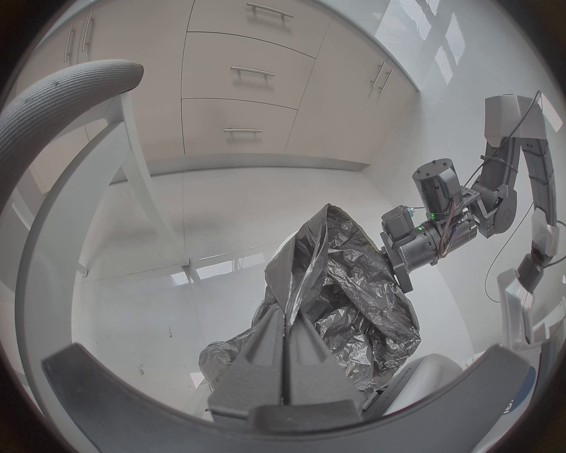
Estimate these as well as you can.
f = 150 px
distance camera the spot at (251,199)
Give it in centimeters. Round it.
Roughly 62 centimeters from the viewpoint.

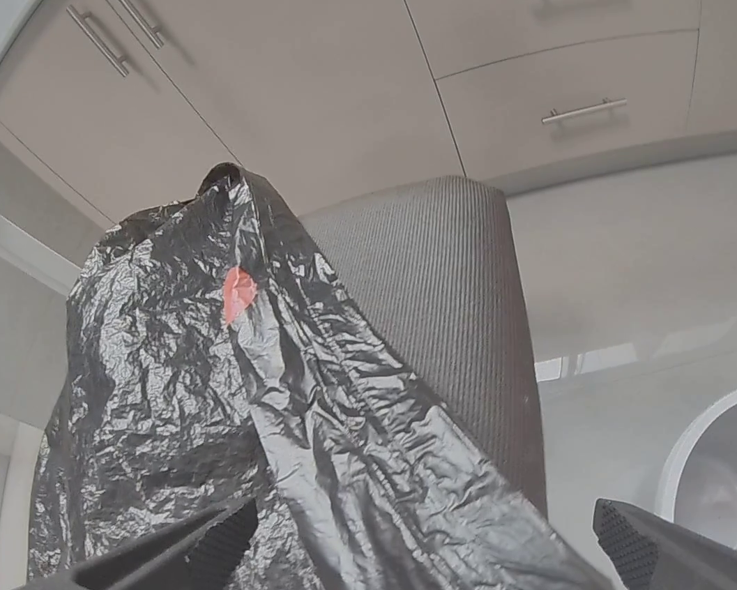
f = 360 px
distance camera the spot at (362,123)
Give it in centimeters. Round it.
Roughly 58 centimeters from the viewpoint.

